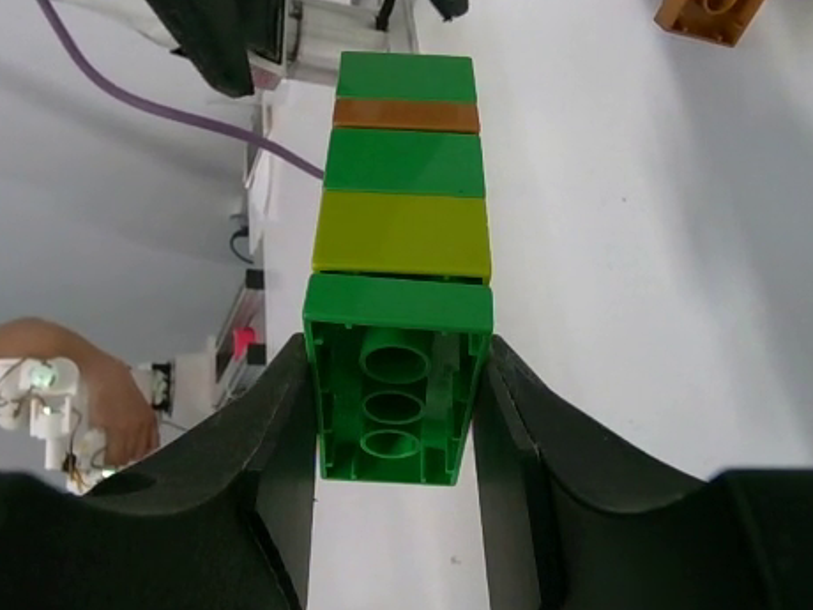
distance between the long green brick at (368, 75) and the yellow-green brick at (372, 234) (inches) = 2
